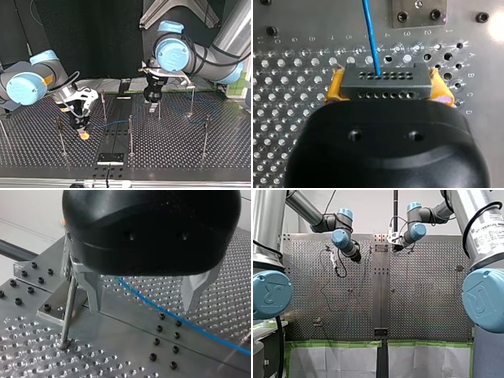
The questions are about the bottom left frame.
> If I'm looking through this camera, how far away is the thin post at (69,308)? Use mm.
274 millimetres
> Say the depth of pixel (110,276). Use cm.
46.1 centimetres
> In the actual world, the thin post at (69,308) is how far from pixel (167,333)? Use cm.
18.0 centimetres
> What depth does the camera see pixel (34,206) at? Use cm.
167.9 centimetres
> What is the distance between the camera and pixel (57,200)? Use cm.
161.2 centimetres
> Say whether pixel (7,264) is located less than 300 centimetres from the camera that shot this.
yes
